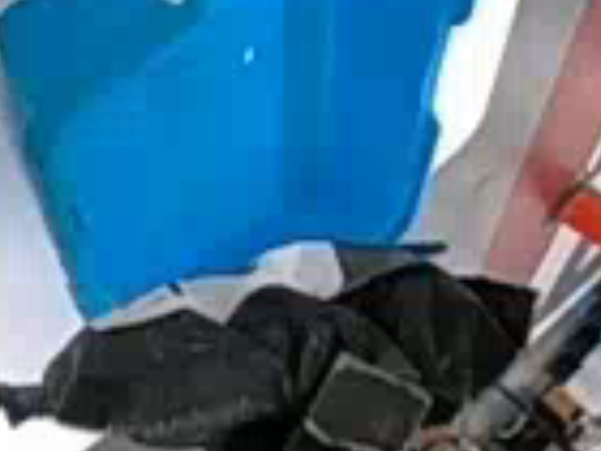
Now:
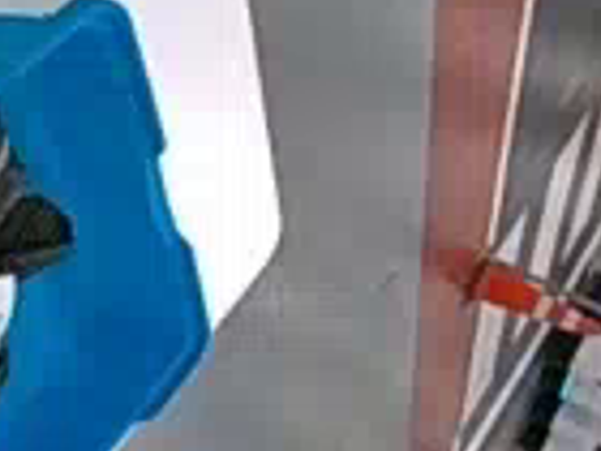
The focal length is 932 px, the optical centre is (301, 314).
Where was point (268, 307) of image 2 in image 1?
hidden
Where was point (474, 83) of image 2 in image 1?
out of view
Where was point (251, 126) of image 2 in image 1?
[504, 7]
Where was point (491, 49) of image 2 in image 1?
out of view
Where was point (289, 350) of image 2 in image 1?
hidden
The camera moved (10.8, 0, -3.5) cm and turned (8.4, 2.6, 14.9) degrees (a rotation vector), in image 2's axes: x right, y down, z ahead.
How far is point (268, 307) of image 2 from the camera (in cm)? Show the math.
In image 1: hidden, so can't triangulate
Depth ~ 297.6 cm
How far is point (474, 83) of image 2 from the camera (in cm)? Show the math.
In image 1: out of view, so can't triangulate
Depth ~ 374.5 cm
